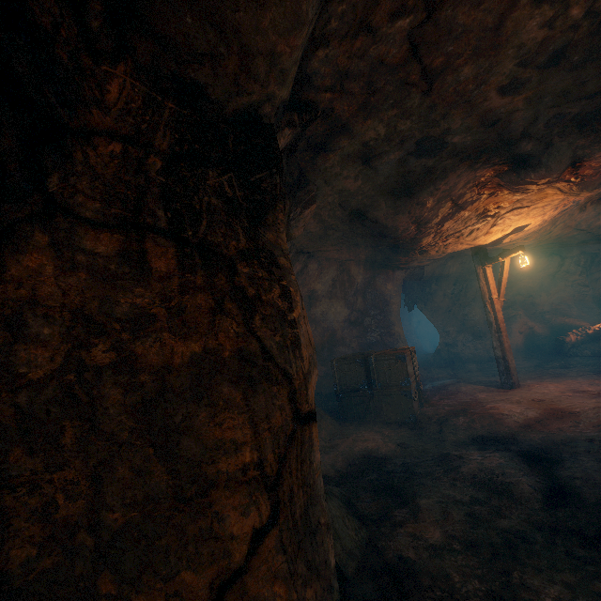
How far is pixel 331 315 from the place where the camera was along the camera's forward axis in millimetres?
12312

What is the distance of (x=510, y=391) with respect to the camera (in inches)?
357

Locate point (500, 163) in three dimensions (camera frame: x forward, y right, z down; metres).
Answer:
(5.59, 3.73, -2.54)

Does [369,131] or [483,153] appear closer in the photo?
[369,131]

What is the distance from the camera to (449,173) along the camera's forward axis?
229 inches

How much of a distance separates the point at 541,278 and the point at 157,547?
815 inches

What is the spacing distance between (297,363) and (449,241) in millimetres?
7375

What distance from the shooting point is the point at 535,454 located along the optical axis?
4875 millimetres

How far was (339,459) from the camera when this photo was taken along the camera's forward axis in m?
5.77

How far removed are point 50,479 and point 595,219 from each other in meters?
14.4

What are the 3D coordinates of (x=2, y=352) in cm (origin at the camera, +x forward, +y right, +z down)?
(186, -185, 32)

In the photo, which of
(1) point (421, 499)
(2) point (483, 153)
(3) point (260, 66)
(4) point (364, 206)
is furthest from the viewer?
(4) point (364, 206)

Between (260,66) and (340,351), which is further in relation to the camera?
(340,351)

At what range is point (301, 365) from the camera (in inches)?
102

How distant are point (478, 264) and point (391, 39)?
8.86 metres

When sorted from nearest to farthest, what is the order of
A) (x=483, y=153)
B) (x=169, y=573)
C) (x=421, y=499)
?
(x=169, y=573) → (x=421, y=499) → (x=483, y=153)

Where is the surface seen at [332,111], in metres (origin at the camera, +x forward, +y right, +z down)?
(3.86, 0.42, -2.43)

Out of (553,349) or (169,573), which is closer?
(169,573)

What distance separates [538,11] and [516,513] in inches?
213

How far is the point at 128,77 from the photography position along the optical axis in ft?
6.62

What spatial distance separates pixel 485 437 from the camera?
5.87 meters

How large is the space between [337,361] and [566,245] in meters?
10.3

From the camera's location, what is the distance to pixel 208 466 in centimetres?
203
